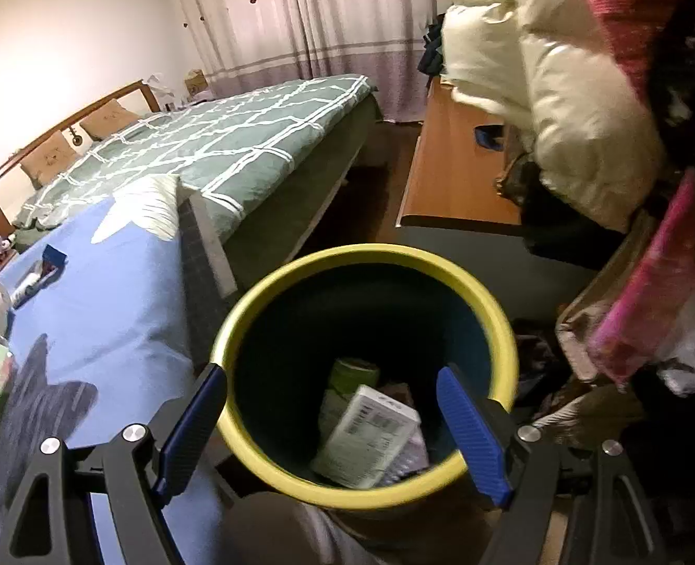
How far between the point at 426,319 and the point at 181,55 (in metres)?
3.836

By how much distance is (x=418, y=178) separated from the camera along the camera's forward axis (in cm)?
67.0

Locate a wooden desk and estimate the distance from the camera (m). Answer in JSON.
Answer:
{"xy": [459, 164], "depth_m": 0.693}

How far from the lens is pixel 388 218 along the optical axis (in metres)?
1.707

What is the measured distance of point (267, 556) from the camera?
25.5 centimetres

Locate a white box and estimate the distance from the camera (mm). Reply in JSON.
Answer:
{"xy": [366, 435], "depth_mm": 316}

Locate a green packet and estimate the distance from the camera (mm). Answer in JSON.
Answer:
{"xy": [352, 375], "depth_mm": 361}

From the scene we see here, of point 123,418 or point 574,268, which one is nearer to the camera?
point 123,418

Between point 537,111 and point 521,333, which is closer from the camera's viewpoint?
point 537,111

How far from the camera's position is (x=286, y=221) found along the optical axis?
3.347 ft

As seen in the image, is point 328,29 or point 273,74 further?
point 273,74

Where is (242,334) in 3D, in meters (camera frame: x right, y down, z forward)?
(-0.090, 0.045, 0.265)

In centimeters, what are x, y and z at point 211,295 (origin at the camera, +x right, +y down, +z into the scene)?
(-26.6, 2.5, 58.8)

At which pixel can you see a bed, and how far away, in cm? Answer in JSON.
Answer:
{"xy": [209, 153], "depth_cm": 103.8}

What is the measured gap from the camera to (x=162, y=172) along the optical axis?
1.025 metres

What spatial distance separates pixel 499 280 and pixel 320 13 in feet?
9.235

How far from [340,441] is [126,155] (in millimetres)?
2061

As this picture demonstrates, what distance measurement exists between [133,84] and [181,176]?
2415 mm

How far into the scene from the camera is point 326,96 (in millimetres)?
1395

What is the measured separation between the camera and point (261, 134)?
107.4 cm

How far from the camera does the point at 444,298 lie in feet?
0.951
